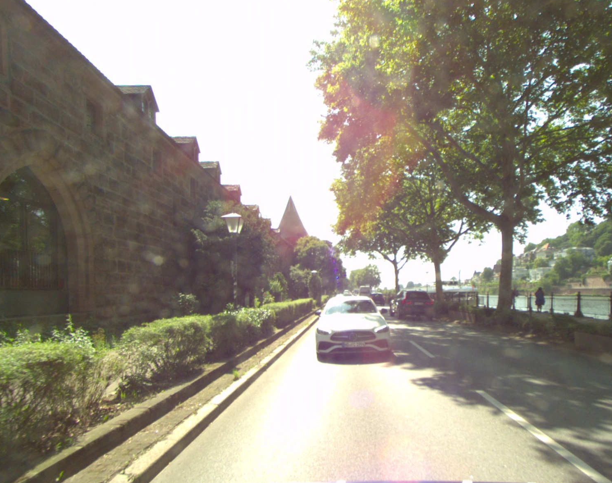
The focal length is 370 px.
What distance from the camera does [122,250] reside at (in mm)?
14680

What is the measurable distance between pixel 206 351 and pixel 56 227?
322 inches

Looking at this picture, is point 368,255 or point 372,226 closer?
point 372,226

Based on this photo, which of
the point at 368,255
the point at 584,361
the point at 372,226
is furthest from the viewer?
the point at 368,255

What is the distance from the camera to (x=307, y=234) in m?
74.7

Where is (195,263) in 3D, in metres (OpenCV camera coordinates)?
(-5.65, 1.26, 20.21)

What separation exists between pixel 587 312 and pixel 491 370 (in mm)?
14193

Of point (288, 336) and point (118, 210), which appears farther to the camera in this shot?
point (118, 210)

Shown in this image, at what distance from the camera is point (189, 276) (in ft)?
61.0

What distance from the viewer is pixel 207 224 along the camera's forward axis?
2127 centimetres

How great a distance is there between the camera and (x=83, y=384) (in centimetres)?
356

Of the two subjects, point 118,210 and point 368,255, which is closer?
point 118,210

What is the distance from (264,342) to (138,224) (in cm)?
850

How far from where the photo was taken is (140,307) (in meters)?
15.7

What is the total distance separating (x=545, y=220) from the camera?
30394mm

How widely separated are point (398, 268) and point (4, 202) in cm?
5146

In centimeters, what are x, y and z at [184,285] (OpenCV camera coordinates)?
(-615, 232, 1977)

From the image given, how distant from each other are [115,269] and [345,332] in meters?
9.77

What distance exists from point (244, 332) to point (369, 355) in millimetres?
3210

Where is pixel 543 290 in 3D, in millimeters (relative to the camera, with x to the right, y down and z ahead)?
(14934, 2974, 21901)

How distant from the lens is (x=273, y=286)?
121 feet

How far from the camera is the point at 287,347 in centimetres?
1066

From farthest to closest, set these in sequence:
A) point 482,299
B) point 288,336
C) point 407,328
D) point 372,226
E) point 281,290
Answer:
point 372,226, point 281,290, point 482,299, point 407,328, point 288,336
